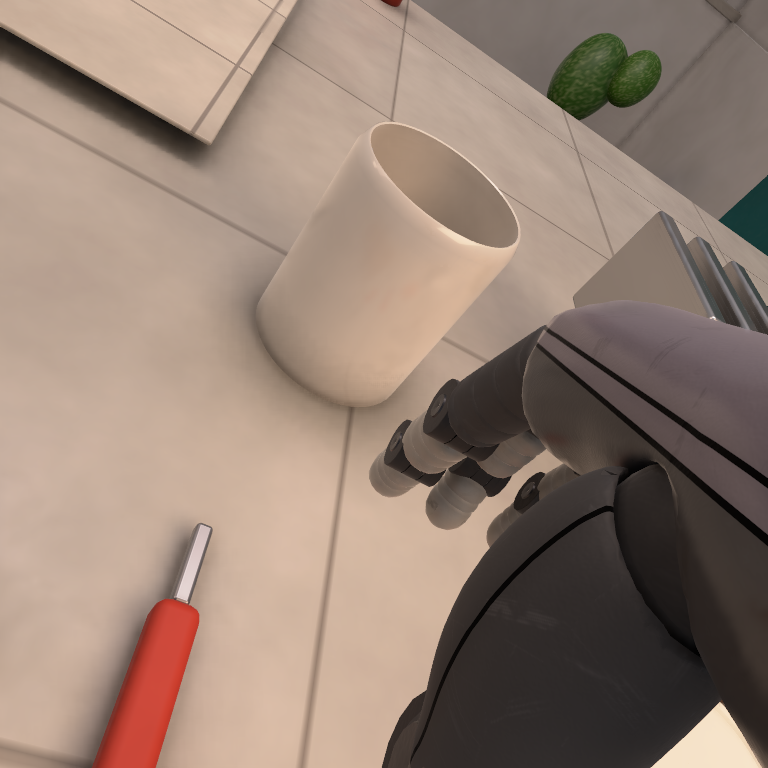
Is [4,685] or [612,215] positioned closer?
[4,685]

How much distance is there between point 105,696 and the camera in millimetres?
254

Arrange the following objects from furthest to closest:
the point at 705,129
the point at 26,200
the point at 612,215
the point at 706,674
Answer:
the point at 705,129 > the point at 612,215 > the point at 26,200 > the point at 706,674

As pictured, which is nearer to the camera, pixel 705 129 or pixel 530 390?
pixel 530 390

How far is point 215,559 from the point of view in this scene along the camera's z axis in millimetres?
313

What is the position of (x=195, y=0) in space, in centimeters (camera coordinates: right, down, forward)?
(-17.7, -36.1, 63.4)

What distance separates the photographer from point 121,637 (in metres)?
0.270

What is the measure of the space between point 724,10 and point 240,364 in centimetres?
474.9

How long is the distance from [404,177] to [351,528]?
0.223m

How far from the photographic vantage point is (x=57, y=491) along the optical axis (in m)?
0.293

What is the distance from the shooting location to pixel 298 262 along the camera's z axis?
0.393m

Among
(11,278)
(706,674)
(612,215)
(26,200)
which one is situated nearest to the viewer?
(706,674)

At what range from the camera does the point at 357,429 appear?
0.420 m

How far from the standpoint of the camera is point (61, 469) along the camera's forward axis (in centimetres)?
30.0

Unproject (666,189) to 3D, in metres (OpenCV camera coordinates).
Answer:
(0.559, -0.385, 1.334)

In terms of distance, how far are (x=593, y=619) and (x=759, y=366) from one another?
1.28 inches

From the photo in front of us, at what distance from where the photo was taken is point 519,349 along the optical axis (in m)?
0.138

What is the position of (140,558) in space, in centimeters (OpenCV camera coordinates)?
(-10.6, 7.6, 29.5)

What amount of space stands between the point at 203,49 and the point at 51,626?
19.66 inches

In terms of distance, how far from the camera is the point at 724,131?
366.3 centimetres

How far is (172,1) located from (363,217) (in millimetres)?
405

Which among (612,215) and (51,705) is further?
(612,215)
